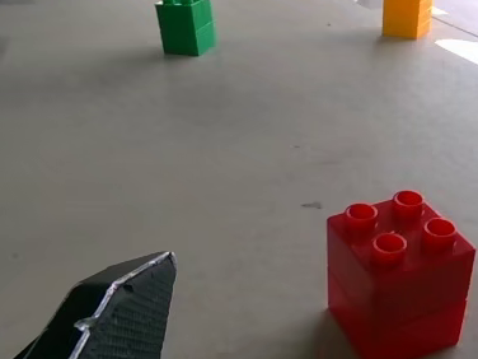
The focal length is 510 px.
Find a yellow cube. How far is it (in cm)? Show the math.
Pixel: (408, 8)
Opposite edges: (382, 5), (432, 7)
Size in pixels = sqrt((432 - 382)^2 + (7 - 5)^2) = 50 px
True size ≈ 3.8 cm
Distance from the camera = focal length * true size / size in pixels = 510 * 3.8 / 50 = 38.8 cm
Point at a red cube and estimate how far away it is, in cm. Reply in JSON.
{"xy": [399, 279], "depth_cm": 12.6}
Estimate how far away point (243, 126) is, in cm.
27.6
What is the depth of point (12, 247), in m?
0.200
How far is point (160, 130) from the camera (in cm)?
27.8
